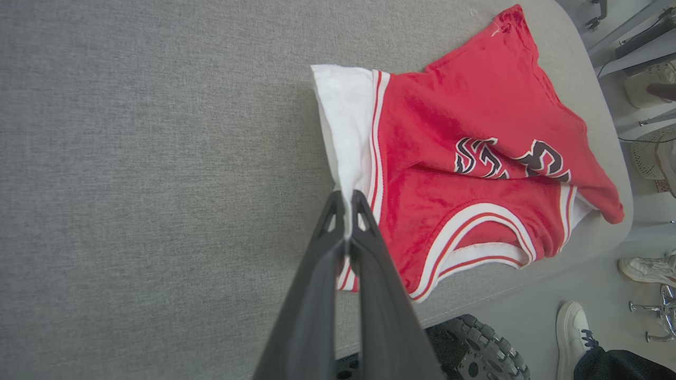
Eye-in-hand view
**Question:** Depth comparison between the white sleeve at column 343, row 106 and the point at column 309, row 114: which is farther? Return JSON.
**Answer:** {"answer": "point at column 309, row 114"}

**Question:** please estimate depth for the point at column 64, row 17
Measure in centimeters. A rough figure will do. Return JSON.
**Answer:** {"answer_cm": 14}

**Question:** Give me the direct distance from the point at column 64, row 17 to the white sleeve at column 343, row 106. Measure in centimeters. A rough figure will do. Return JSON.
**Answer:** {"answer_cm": 18}

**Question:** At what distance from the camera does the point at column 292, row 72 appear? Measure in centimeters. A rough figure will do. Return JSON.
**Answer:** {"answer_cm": 19}

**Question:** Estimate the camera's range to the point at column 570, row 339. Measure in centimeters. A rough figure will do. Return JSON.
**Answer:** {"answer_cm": 72}

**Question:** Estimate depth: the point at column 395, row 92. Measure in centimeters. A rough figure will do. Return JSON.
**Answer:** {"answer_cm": 20}

